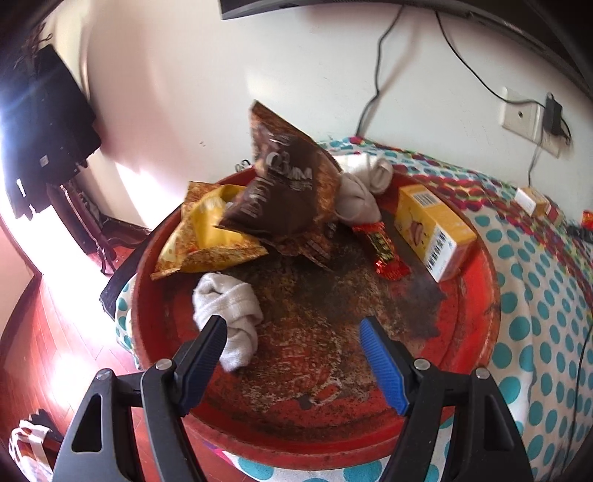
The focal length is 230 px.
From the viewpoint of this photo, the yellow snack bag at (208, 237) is 0.18 m away.
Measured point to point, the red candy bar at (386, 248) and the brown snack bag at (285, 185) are 0.10 m apart.
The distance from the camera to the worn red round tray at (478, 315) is 0.13 m.
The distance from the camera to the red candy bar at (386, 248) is 0.19 m.
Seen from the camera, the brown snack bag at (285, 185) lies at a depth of 0.15 m.
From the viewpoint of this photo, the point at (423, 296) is 0.17 m away.
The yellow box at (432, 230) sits 0.17 m from the camera.
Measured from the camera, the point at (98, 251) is 0.96 m away.
